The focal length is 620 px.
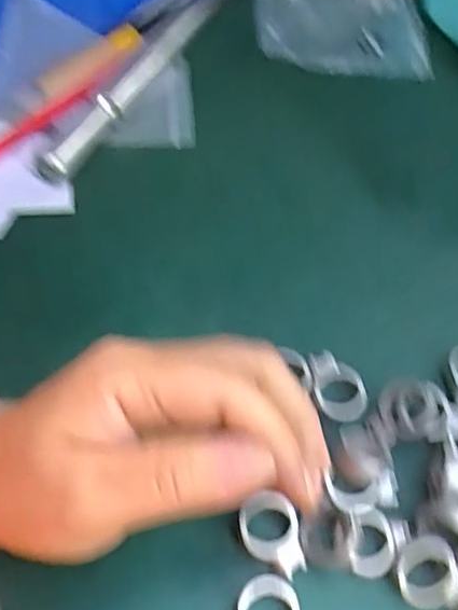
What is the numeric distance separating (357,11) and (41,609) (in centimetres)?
42.8

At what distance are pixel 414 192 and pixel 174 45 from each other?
0.609ft

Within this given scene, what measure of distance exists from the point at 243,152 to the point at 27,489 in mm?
261

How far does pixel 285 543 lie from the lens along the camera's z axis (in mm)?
253

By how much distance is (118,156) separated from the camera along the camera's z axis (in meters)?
0.39

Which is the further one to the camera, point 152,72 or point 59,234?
point 152,72

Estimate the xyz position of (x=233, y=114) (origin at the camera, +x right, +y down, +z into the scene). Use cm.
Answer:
(0.3, -11.9, 40.2)

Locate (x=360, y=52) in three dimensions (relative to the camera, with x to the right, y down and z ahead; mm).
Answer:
(91, -172, 437)

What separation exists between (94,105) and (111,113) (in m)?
0.01

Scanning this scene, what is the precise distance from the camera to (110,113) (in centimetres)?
38.8

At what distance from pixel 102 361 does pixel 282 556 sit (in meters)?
0.12

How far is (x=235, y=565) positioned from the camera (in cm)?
25.3

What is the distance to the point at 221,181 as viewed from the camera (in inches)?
14.87

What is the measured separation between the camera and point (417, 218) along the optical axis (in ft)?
1.24

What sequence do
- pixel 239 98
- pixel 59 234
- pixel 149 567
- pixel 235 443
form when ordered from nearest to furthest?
pixel 235 443
pixel 149 567
pixel 59 234
pixel 239 98

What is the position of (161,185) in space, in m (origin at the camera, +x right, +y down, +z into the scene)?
(-0.040, -0.070, 0.378)

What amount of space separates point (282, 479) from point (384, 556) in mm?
107

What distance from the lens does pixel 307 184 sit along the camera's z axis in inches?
14.90

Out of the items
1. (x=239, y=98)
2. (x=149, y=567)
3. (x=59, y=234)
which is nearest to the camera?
(x=149, y=567)

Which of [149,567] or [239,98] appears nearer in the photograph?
[149,567]

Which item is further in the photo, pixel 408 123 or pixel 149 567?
pixel 408 123

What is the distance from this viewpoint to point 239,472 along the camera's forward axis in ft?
0.57

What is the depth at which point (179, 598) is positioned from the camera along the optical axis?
24.9 centimetres
